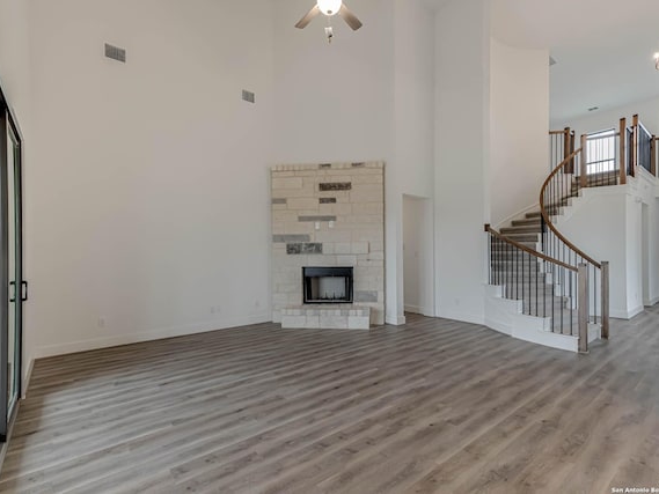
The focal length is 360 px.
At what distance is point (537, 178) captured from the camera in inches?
311

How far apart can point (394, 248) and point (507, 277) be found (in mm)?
1981

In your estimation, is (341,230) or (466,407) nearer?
(466,407)

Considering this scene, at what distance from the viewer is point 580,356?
430 cm

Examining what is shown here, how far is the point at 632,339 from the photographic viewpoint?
5.13m

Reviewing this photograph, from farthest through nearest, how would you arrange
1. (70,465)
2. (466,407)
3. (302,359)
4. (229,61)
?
(229,61), (302,359), (466,407), (70,465)

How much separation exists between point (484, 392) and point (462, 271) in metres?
3.40

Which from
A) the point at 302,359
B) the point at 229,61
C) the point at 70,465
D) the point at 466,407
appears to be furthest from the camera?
the point at 229,61

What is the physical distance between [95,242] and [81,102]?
1.82 metres

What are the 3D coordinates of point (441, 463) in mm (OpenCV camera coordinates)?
(696, 1339, 2221)

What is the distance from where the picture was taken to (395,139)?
6.18 meters

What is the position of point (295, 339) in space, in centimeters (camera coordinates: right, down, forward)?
(-48, 135, 531)

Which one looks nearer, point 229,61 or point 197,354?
point 197,354

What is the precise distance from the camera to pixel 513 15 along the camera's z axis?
260 inches

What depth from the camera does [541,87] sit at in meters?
7.82

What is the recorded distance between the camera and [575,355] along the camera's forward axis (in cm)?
435

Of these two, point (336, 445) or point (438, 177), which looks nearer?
point (336, 445)

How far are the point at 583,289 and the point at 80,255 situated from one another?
253 inches

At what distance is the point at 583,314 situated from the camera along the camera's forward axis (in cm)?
443

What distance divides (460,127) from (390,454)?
5.81 meters

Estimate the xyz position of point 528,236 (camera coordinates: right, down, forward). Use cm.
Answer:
(375, -20, 670)

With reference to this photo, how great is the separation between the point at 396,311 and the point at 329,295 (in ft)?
4.13

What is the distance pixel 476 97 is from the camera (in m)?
6.28
